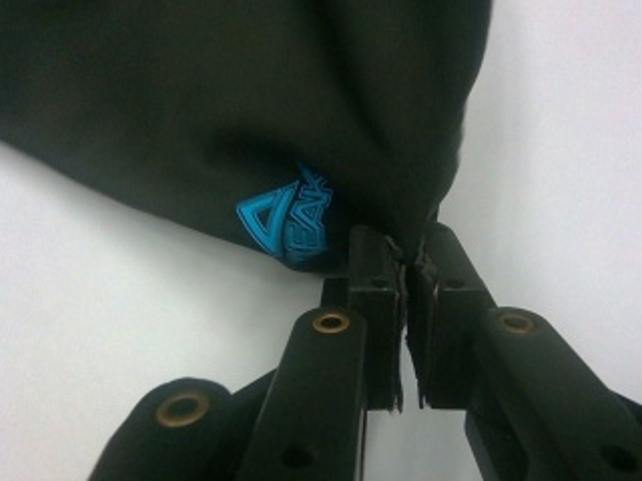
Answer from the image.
From where the camera stands, is the point at (x=285, y=179) or the point at (x=3, y=145) closer? Answer in a sentence. That's the point at (x=285, y=179).
Depth reading at the point at (x=470, y=149)? Round it. Tell me briefly. Depth: 6 in.
Give the depth of the point at (x=195, y=297) relative to the camera. Round it. Answer in a sentence. The depth is 6 in.
